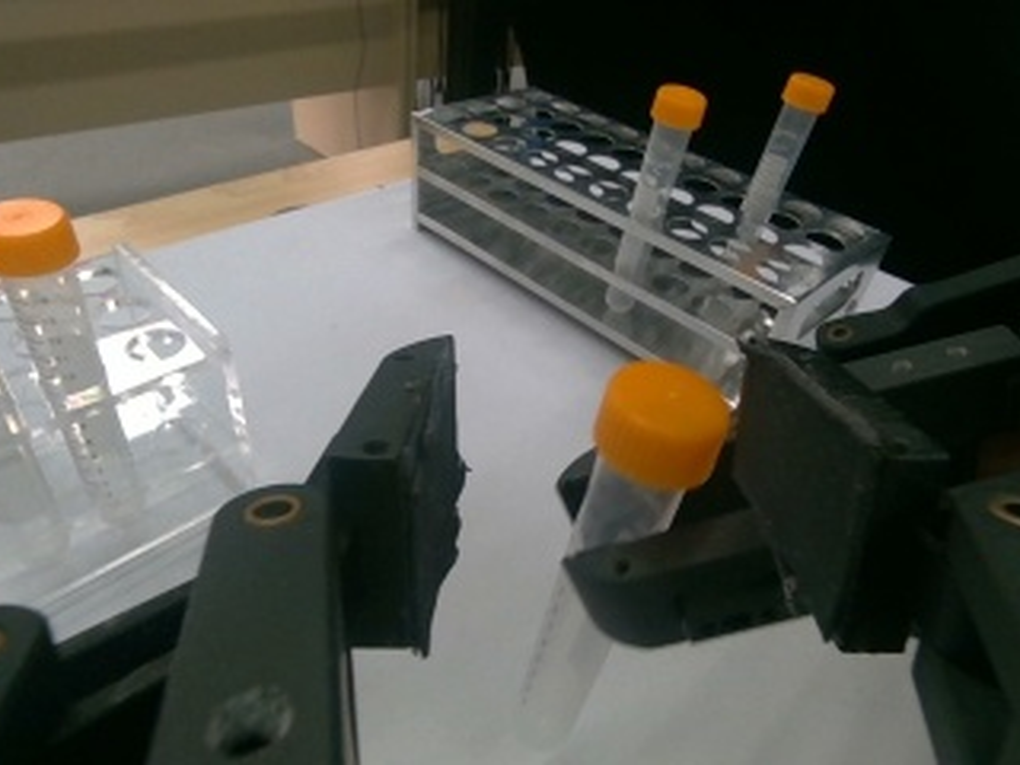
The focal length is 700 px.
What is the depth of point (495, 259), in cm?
39.4
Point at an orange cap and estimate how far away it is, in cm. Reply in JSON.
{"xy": [661, 422], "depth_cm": 10.9}
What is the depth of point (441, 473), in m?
0.094
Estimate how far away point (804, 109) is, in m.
0.315
